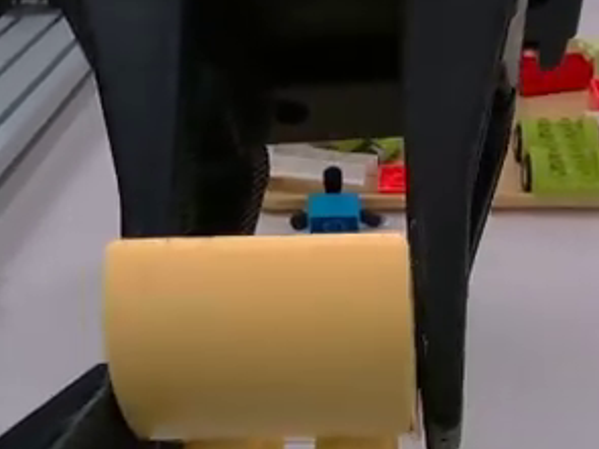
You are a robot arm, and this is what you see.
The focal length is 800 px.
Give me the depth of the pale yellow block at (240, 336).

Around 79mm.

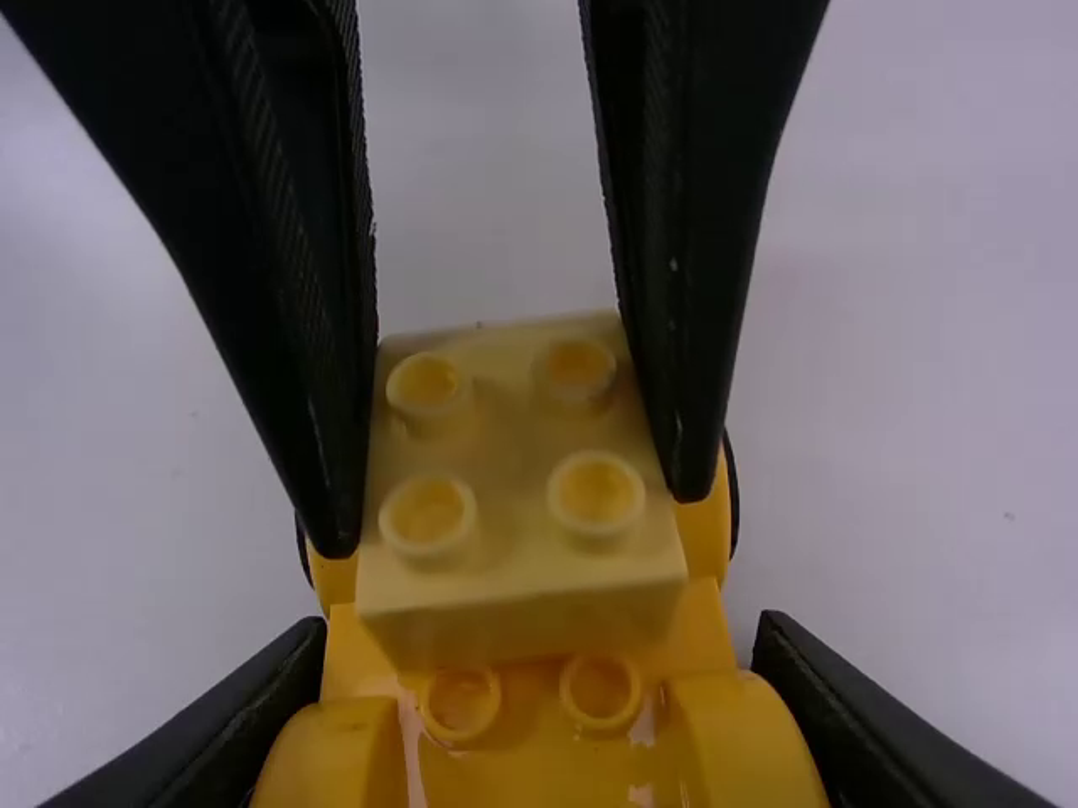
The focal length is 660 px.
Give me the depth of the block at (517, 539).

Around 71mm.

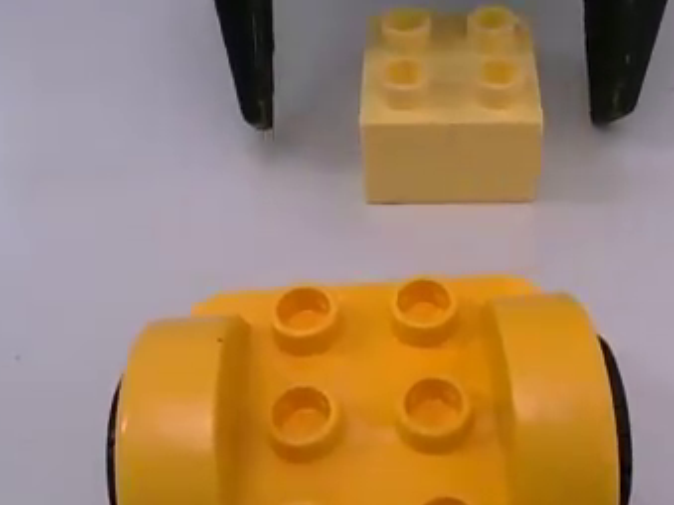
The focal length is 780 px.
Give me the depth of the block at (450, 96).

Around 138mm.

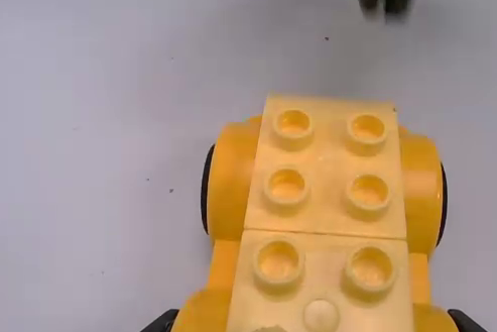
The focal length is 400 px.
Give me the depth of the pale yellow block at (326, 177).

Around 82mm.

